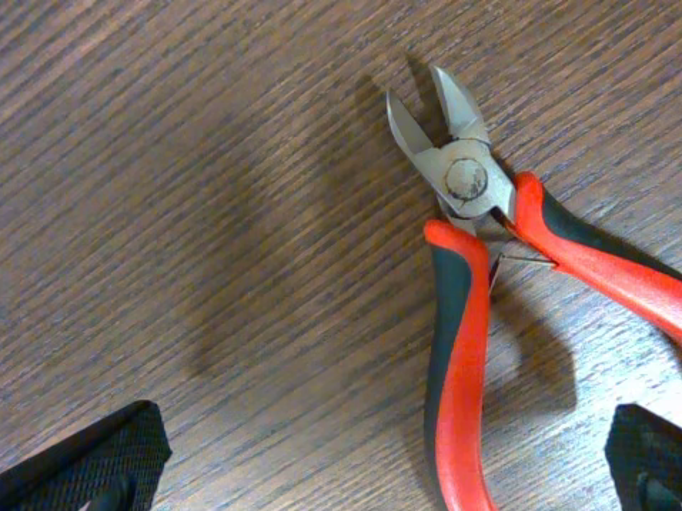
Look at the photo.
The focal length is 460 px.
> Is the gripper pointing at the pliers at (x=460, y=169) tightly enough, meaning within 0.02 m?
no
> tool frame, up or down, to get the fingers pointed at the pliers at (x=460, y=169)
up
